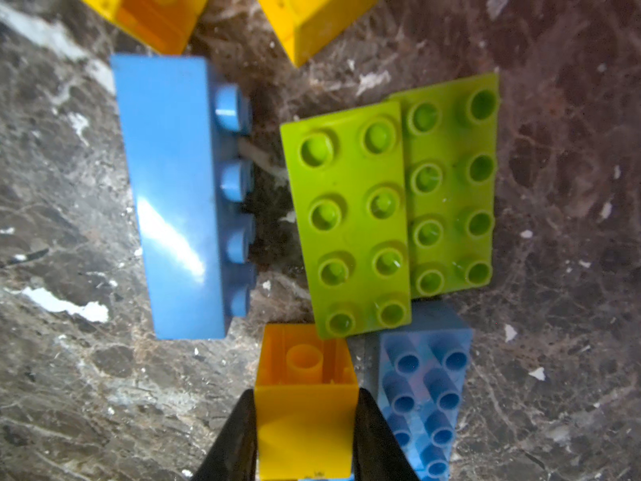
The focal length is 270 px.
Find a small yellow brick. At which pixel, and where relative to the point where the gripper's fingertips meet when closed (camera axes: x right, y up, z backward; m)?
[306,416], offset (0.003, 0.003, 0.011)

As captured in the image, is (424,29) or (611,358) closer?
(424,29)

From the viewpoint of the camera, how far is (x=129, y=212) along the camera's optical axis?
0.091m

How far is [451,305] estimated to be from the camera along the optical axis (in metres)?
0.114

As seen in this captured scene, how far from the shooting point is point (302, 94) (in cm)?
8.6

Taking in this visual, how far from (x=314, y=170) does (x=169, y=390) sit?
112mm

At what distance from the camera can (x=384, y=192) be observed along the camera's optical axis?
0.075m

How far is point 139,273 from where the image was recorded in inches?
3.84

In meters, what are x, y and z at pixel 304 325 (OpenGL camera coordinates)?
(-0.007, -0.031, -0.104)

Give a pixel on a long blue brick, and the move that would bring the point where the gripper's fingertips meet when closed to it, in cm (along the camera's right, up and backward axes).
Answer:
[174, 195], offset (-2.6, 6.3, 3.2)

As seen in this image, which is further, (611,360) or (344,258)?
(611,360)

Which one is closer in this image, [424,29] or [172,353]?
[424,29]

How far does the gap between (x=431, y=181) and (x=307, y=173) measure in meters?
0.039

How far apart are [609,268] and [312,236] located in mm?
123

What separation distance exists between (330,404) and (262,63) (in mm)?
100

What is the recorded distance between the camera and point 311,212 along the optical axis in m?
0.074

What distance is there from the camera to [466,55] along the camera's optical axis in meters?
0.088

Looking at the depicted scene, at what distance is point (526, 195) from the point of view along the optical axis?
103 mm

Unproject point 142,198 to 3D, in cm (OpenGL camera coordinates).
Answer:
(-4.2, 0.9, -6.0)

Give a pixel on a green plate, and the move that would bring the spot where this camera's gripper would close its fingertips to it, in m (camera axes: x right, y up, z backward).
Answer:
(350, 217), offset (0.016, 0.059, 0.014)
